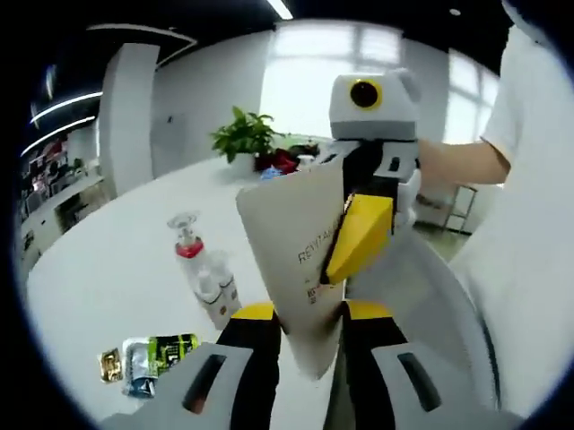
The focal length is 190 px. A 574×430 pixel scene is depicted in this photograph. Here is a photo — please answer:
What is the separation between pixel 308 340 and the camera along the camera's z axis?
0.094m

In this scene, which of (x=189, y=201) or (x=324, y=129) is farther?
(x=324, y=129)

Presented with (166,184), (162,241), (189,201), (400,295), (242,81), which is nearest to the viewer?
(400,295)

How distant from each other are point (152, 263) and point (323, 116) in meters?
2.230

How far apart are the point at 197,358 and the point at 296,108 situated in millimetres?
2418

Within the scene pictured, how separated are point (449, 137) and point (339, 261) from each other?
2.642 metres

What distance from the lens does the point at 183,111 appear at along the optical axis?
2102 millimetres

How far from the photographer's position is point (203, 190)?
766mm

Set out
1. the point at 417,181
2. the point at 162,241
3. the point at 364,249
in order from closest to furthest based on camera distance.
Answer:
the point at 364,249
the point at 417,181
the point at 162,241

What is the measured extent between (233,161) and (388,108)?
0.938m

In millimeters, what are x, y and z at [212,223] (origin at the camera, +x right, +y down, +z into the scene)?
(-282, 8, 527)

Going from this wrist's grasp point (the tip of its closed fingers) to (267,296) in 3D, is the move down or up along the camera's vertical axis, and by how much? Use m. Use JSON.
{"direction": "down", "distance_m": 0.088}

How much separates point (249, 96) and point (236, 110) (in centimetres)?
151.5

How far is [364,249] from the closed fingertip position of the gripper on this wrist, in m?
0.063

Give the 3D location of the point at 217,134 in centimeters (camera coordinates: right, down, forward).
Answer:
(-48.5, -47.5, 89.0)

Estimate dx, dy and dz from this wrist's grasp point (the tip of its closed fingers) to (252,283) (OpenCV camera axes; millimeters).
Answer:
(-101, 71, 223)

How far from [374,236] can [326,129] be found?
2292mm

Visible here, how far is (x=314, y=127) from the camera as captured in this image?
6.867 feet

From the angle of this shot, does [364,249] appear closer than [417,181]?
Yes

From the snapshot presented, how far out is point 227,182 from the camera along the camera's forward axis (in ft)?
2.884

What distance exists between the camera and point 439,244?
190.7cm

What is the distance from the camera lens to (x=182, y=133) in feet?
7.435

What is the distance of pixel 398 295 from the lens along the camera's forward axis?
284 mm

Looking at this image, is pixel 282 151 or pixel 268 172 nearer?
pixel 268 172

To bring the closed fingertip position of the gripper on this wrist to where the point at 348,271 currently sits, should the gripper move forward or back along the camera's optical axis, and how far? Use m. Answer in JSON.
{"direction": "back", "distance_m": 0.046}

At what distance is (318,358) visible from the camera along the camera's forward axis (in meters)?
0.106

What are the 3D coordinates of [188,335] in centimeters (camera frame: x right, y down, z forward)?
(-18.5, 18.2, 21.8)
